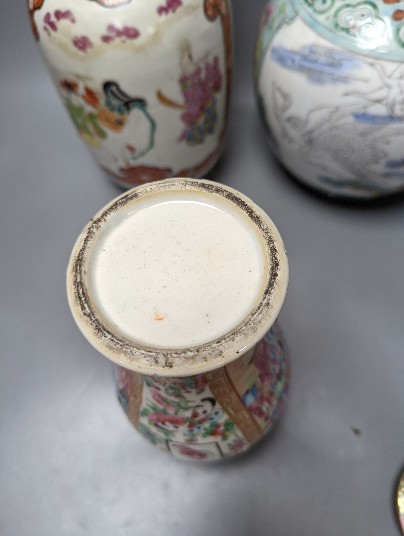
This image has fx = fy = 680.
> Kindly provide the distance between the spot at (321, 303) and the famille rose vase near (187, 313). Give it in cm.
16.8 cm
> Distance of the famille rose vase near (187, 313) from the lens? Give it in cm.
30.1 cm
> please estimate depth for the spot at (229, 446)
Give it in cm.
34.6 cm
